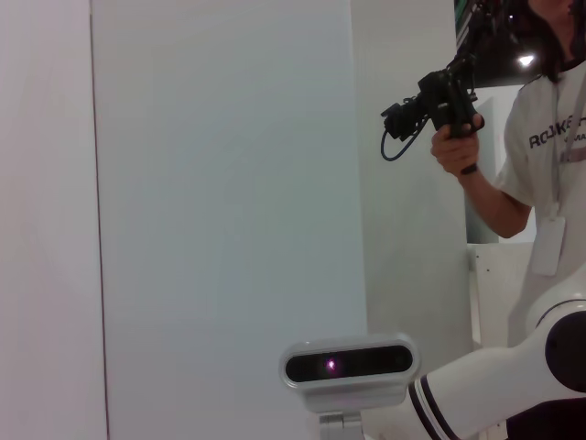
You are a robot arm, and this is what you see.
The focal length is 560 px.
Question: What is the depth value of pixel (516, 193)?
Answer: Roughly 119.6 cm from the viewpoint.

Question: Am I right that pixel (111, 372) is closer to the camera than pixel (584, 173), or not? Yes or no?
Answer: yes

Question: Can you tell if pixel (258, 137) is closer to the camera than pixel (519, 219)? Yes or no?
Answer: yes

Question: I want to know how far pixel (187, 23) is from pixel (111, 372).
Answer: It comes to 52.9 cm.

